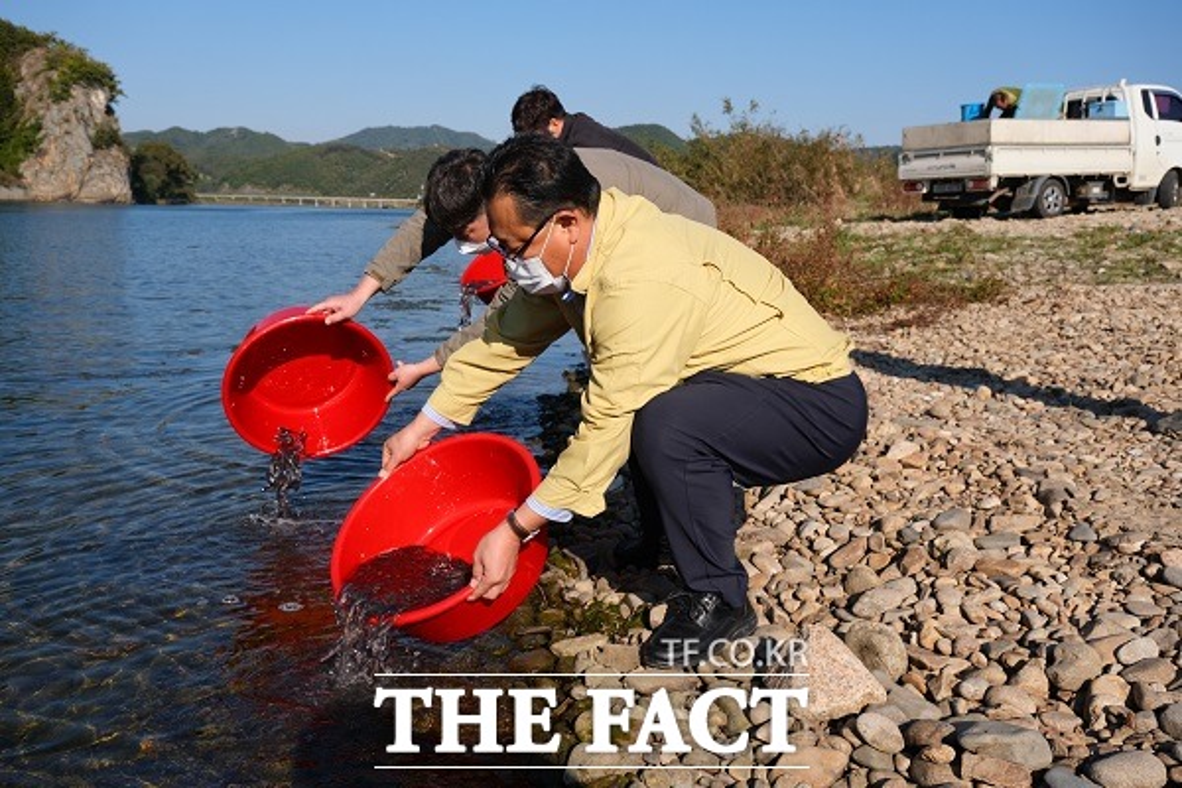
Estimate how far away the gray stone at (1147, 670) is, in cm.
291.6
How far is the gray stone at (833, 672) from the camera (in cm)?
301.2
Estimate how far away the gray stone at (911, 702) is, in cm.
297.3
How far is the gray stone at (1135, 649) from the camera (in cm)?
302.5
